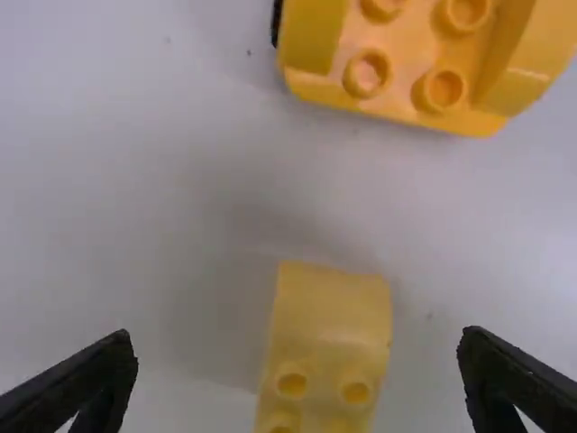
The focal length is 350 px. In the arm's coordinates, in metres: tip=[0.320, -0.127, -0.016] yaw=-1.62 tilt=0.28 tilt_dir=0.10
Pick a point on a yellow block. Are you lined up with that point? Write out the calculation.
Yellow block: pixel (330, 334)
Where the gripper would land: (298, 347)
Error right in the image ≈ 0.008 m
Error up in the image ≈ 0.009 m
Image right, in the arm's axes = (cos(yaw), sin(yaw)) = (cos(-1.62), sin(-1.62)) = (-0.049, -0.999)
Image up, in the arm's axes = (-sin(yaw), cos(yaw)) = (0.999, -0.049)
Move = error right × image right + error up × image up = 0.008 × (-0.049, -0.999) + 0.009 × (0.999, -0.049) = (0.009, -0.008) m
Goal = tip + move = (0.320, -0.127) + (0.009, -0.008) = (0.329, -0.135) m
Length of the move = √(0.009² + (-0.008)²) = 0.012 m
Lined up (within 0.02 m)? 0.012 < 0.02, so yes
